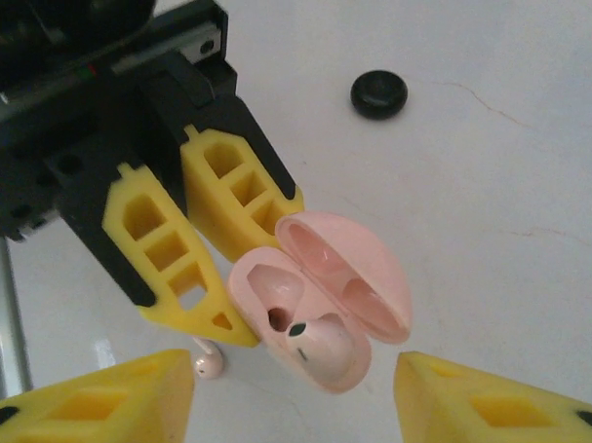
Q1. which way vertically in the image should the gripper go to back away from the lid, down or up?
A1. down

Q2. Which way along the image's horizontal axis does the earbud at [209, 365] need to go to meet the lid? Reply with left or right.
A2. right

Q3. The lid doesn't move. Which direction in the frame, up or down, does the earbud have to travel to reach it?
A3. up

Q4. Is a 50 mm forward movement of the gripper going to undershoot the earbud with the fingertips?
A4. yep

Q5. What is the depth of the lid relative to the earbud, as seen from the camera: closer or farther?
A5. closer

